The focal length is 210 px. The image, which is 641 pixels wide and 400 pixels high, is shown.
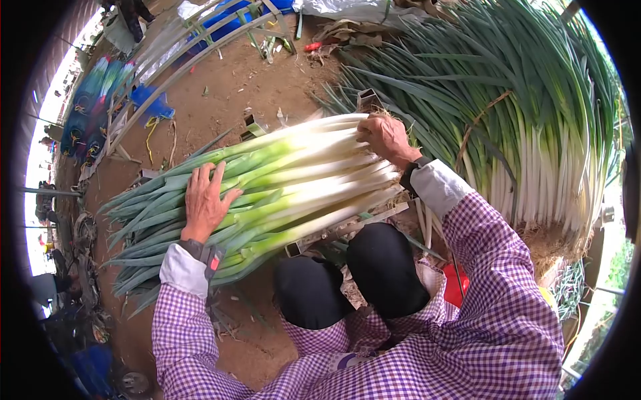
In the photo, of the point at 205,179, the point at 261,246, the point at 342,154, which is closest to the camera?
the point at 205,179

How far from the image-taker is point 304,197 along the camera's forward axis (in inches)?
16.13

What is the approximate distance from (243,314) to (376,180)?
0.879m

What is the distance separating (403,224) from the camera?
0.782 m

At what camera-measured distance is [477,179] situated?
597 mm

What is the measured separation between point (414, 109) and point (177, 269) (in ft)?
2.822

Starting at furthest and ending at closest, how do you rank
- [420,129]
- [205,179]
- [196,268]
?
1. [420,129]
2. [205,179]
3. [196,268]

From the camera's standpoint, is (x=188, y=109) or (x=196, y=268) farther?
(x=188, y=109)

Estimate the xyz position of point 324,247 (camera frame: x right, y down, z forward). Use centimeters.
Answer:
(-0.9, 20.8, 76.9)

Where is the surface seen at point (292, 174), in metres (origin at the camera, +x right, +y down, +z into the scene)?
(-0.077, -0.041, 0.454)

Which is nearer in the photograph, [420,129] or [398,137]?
[398,137]

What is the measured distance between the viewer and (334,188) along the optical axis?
16.39 inches

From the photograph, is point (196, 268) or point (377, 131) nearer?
point (196, 268)

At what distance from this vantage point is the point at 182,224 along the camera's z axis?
1.229ft

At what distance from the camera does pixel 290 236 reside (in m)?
0.407

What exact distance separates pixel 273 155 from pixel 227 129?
63.1 cm

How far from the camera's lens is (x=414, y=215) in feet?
2.478

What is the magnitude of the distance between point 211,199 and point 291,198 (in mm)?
162

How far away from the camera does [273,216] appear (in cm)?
40.8

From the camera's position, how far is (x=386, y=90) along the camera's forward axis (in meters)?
0.748

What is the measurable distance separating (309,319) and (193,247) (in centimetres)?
23.7

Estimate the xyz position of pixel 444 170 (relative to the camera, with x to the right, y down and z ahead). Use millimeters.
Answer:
(197, -38, 301)

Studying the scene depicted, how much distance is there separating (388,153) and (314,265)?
25.3 cm
